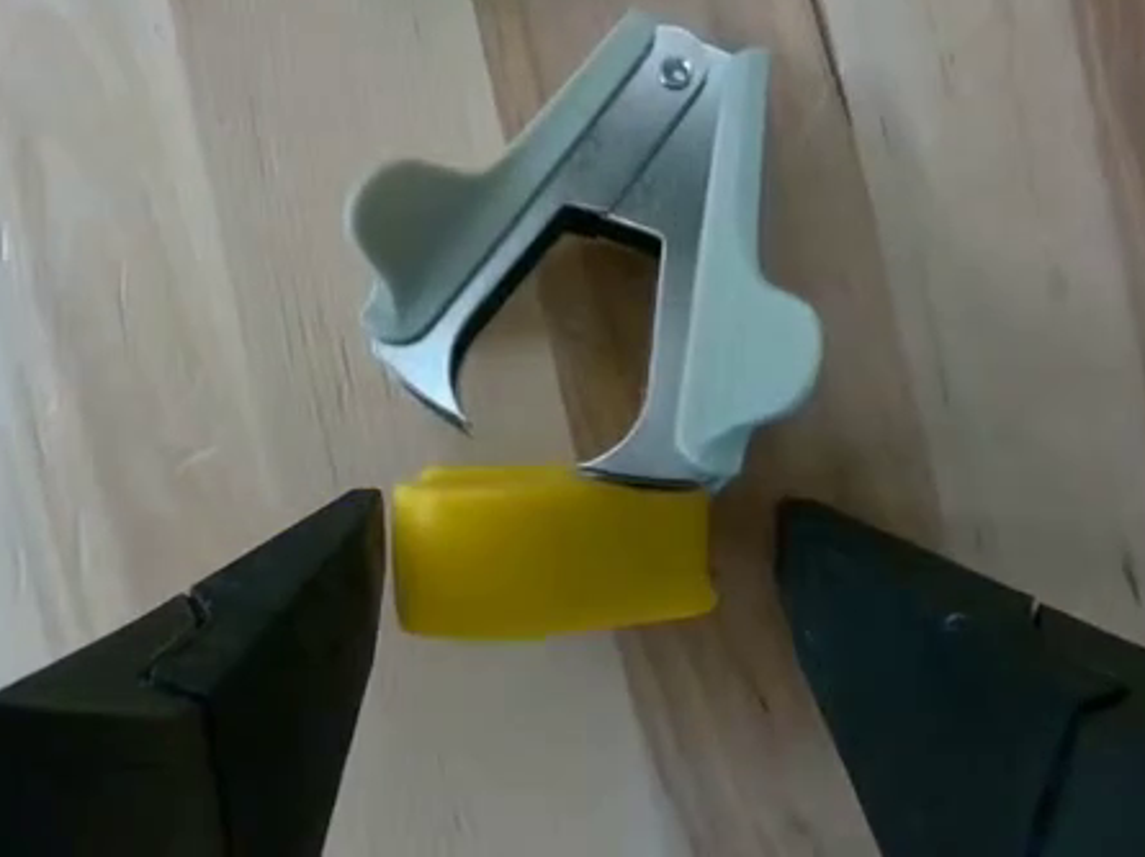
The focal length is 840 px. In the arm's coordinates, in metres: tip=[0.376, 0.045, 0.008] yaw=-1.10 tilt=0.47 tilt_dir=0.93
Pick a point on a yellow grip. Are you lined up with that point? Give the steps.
Yellow grip: at (541, 552)
Going straight down, the gripper lands at: (587, 546)
Offset right in the picture ≈ -0.002 m
Offset up in the picture ≈ 0.002 m
Picture right, in the arm's axes = (cos(yaw), sin(yaw)) = (cos(-1.10), sin(-1.10)) = (0.454, -0.891)
Picture up, in the arm's axes = (-sin(yaw), cos(yaw)) = (0.891, 0.454)
Move = offset right * picture right + offset up * picture up = -0.002 * (0.454, -0.891) + 0.002 * (0.891, 0.454) = (0.001, 0.003) m
Goal = tip + move = (0.376, 0.045) + (0.001, 0.003) = (0.377, 0.048) m
Distance to move = sqrt(0.001^2 + 0.003^2) = 0.003 m
Lined up (within 0.02 m)? 0.003 < 0.02, so yes
